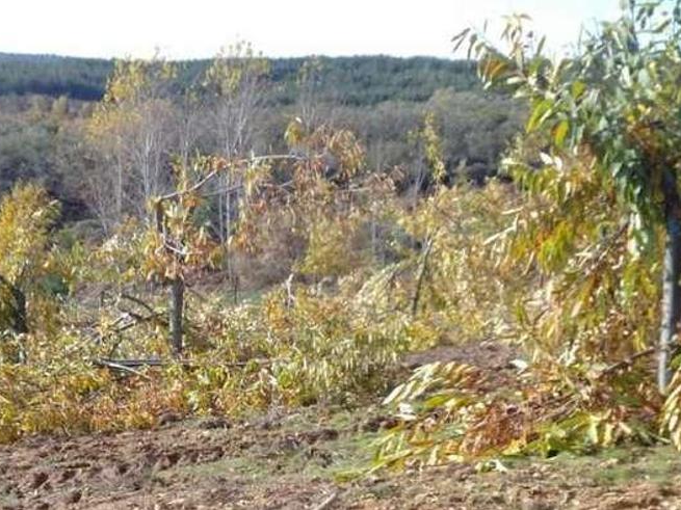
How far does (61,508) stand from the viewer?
466 cm

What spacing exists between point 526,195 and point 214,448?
1.94 meters

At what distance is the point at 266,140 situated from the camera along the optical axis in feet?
113

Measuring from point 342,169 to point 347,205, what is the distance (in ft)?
6.44

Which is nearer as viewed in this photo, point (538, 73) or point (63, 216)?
point (538, 73)

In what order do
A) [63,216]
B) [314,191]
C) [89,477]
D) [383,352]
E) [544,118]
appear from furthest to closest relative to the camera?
1. [63,216]
2. [314,191]
3. [383,352]
4. [89,477]
5. [544,118]

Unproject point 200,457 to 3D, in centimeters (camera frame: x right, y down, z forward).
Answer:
(-64, 92, 553)

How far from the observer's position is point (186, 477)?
16.8 ft

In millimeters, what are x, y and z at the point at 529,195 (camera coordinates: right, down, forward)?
(730, -229, 4751)

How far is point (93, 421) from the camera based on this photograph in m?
6.88

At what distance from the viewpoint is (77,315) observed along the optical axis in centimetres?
947

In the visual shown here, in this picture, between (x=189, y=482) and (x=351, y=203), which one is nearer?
(x=189, y=482)

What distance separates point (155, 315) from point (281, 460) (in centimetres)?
353

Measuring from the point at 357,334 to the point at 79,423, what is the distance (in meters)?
1.66

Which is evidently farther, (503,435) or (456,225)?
(456,225)

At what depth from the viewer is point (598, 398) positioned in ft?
14.5

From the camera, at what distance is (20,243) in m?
9.14

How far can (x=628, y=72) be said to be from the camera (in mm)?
4223

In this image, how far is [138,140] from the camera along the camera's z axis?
106ft

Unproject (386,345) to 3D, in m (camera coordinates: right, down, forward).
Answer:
(0.26, 0.52, 7.08)

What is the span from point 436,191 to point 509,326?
26.6 ft

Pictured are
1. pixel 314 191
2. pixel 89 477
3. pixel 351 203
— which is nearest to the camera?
pixel 89 477

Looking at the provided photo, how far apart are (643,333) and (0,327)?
4.90 meters
